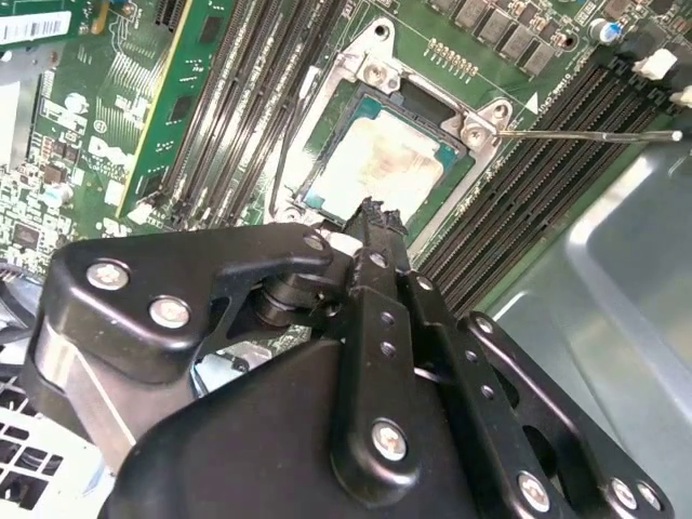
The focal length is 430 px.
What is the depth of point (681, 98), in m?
0.151
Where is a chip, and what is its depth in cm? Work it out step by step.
Location: (381, 162)
Edge pixels: (335, 149), (420, 205)
Apparent size = sqrt((420 - 335)**2 + (205 - 149)**2) = 102 px
Actual size ~ 4.3 cm
Distance = focal length * actual size / apparent size = 430 * 4.3 / 102 = 18.1 cm
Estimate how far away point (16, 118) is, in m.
0.166
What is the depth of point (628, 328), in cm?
15.3
